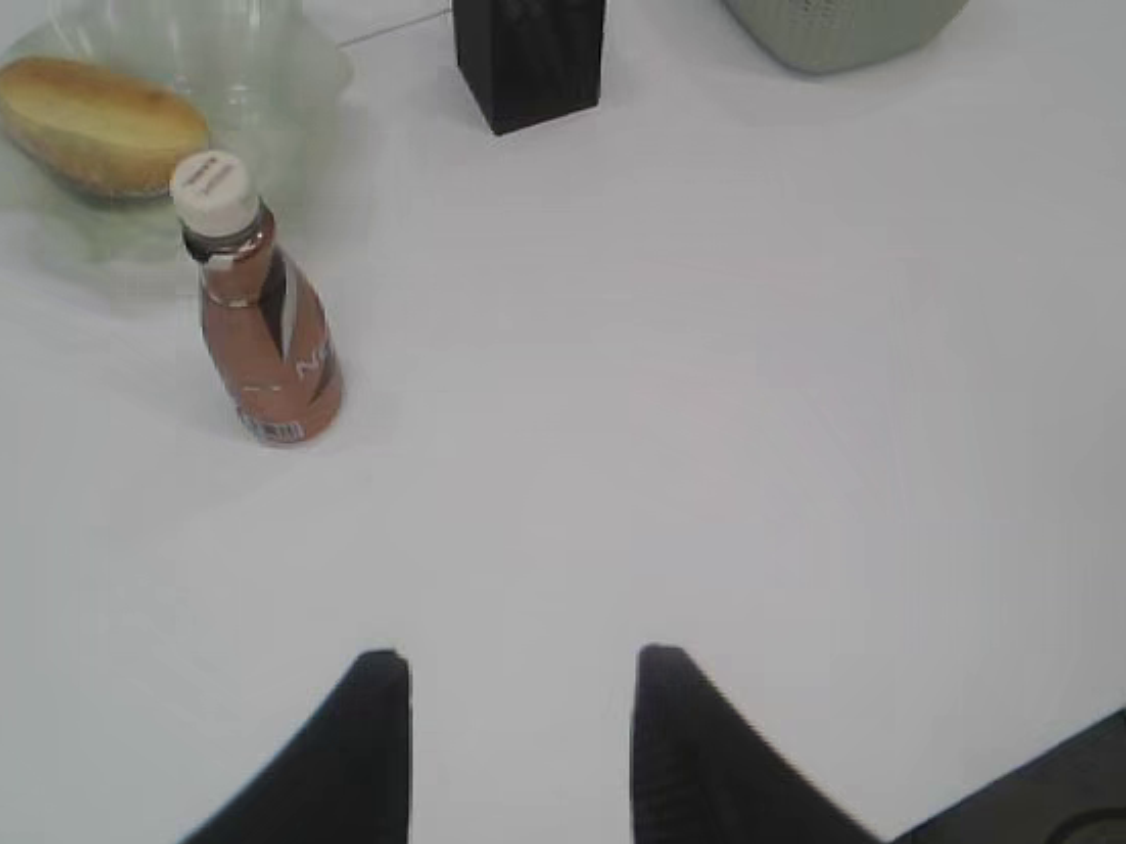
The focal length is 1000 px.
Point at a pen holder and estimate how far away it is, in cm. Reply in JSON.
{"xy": [528, 52], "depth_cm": 58.6}
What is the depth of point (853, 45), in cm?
61.7
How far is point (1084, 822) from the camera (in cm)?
46.9
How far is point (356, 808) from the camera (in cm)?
8.6
